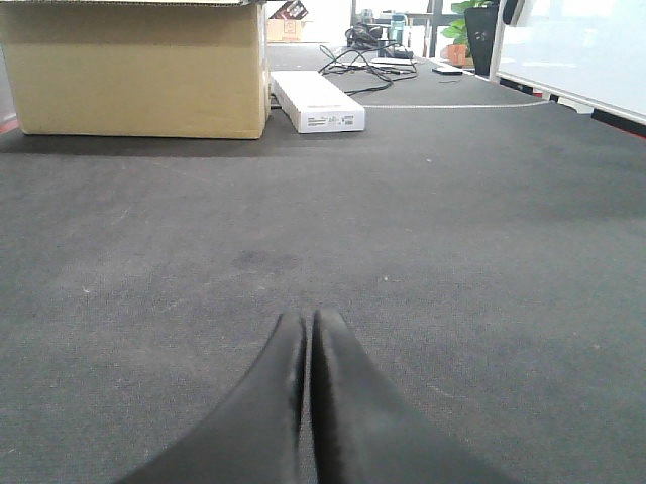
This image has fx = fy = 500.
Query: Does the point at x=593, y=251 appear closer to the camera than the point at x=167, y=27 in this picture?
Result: Yes.
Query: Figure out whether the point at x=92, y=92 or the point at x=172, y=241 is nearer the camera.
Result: The point at x=172, y=241.
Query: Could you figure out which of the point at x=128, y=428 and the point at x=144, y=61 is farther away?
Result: The point at x=144, y=61.
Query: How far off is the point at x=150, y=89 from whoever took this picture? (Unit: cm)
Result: 93.1 centimeters.
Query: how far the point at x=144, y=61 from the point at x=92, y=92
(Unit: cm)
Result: 11.7 centimeters.
